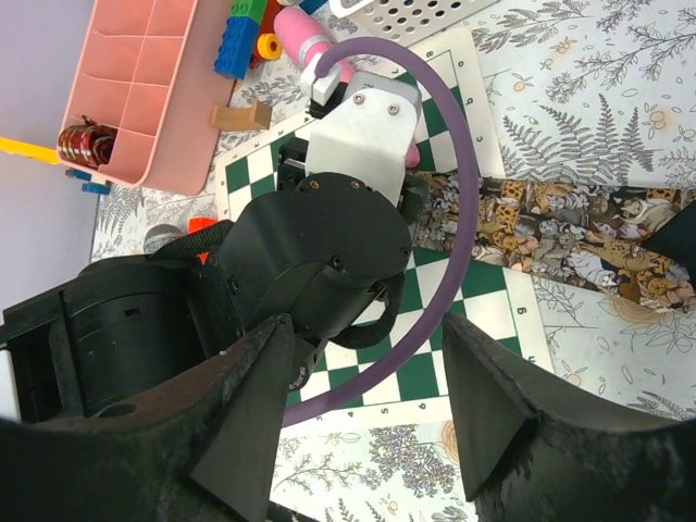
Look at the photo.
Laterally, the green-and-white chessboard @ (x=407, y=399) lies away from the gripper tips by 3.4 centimeters to the right.
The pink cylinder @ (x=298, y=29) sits 42.1 centimeters from the gripper's fingertips.
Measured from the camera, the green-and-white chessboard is 40.4 centimeters away.
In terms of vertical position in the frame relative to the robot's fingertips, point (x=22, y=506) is further down.
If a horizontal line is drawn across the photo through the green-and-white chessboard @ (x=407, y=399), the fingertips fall above it.
